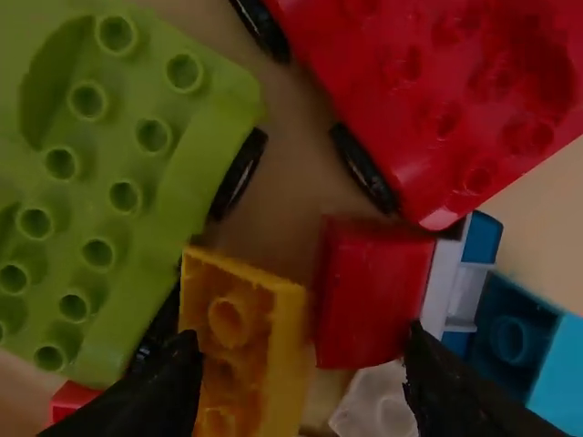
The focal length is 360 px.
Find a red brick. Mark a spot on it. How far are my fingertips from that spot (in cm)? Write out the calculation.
Where the fingertips would meet: at (301, 350), depth ≈ 9.5 cm
Red brick: at (373, 291), depth ≈ 8.8 cm
Ahead = object depth - fingertip depth = 8.8 - 9.5 = -0.7 cm
Right of the fingertips ≈ 1.8 cm
Down from the fingertips ≈ -1.7 cm
Straight-line distance = √(ahead² + right² + down²) = √((-0.7)² + 1.8² + (-1.7)²) = 2.6 cm
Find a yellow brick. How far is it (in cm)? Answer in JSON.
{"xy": [230, 319], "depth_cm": 8.8}
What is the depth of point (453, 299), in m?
0.104
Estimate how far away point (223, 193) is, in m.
0.089
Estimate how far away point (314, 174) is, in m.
0.109
